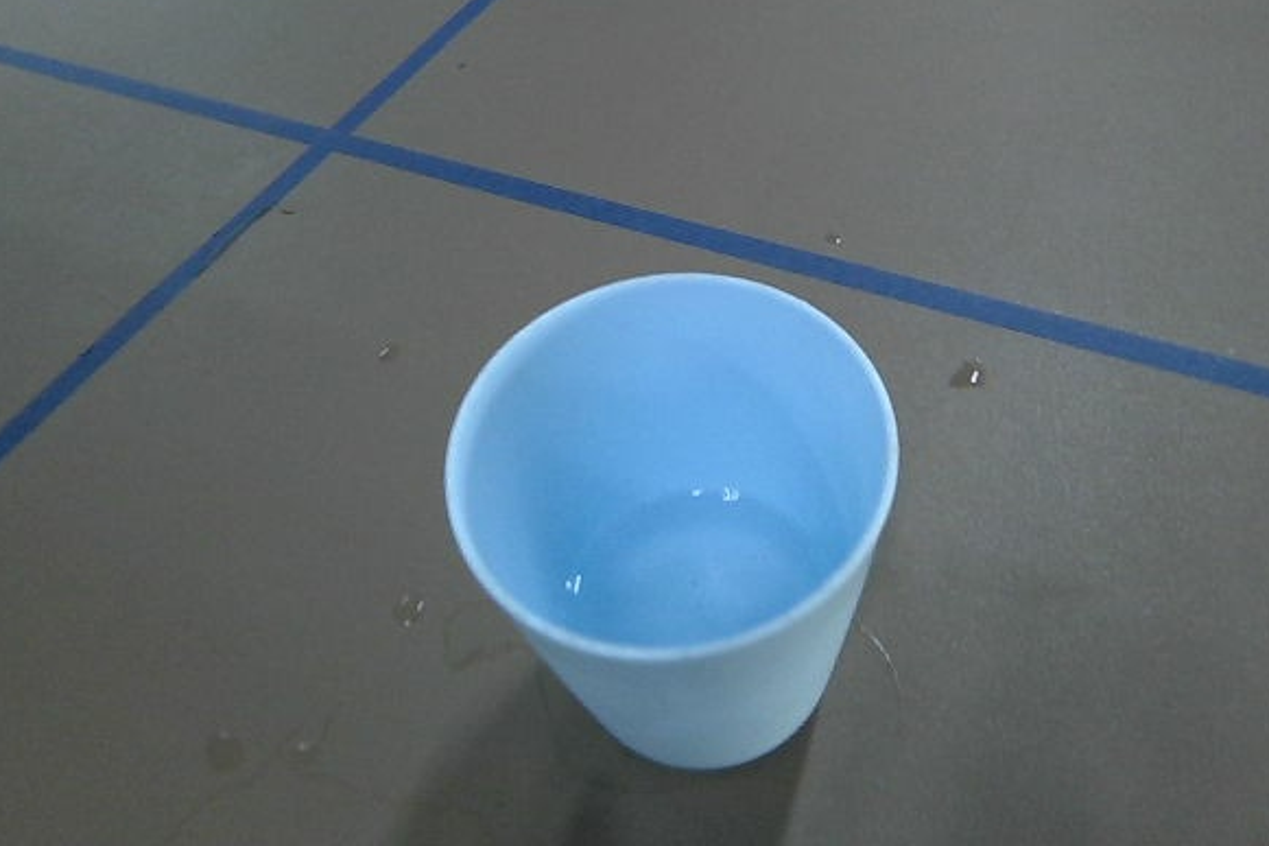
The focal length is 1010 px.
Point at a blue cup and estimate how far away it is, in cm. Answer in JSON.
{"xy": [671, 457], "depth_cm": 22.5}
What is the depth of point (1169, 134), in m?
0.332
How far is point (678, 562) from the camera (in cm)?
23.0
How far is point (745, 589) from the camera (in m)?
0.225
